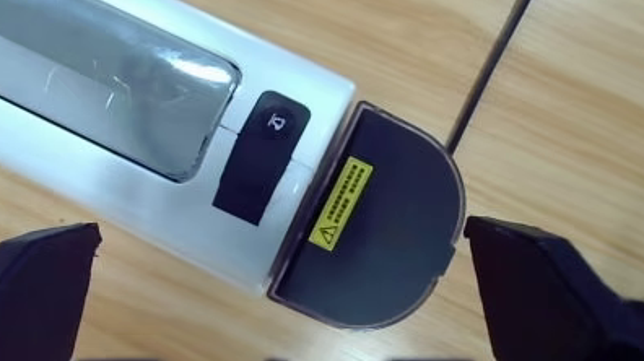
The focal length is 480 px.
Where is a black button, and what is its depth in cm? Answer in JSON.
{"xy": [262, 155], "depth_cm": 17.8}
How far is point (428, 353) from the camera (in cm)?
39.1
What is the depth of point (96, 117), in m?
0.18
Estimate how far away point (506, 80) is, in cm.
39.3
